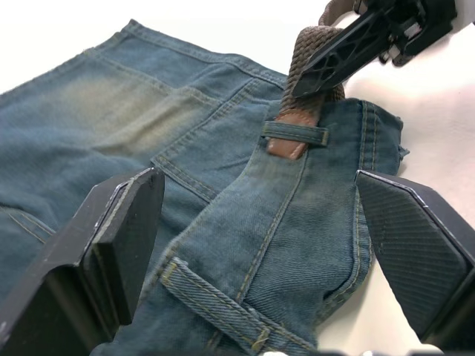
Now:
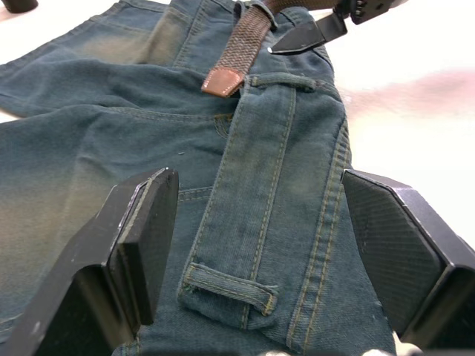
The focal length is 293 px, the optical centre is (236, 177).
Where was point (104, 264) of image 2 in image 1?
on the gripper
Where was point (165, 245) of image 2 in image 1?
on the gripper
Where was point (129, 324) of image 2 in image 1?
on the gripper
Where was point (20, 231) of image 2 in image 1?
out of view
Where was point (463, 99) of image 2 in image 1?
[421, 106]
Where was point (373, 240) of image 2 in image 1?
on the gripper
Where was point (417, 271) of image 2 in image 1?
on the gripper
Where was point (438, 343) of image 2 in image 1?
on the gripper
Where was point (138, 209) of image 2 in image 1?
on the gripper
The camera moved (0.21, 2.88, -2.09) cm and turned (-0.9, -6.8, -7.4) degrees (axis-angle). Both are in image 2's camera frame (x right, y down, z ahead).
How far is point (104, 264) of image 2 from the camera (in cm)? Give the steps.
Match in image 1: it moves with the camera, so can't triangulate
Depth by eye ≈ 5.6 cm
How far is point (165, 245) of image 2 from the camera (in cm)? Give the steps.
Match in image 1: it moves with the camera, so can't triangulate
Depth by eye ≈ 8.1 cm
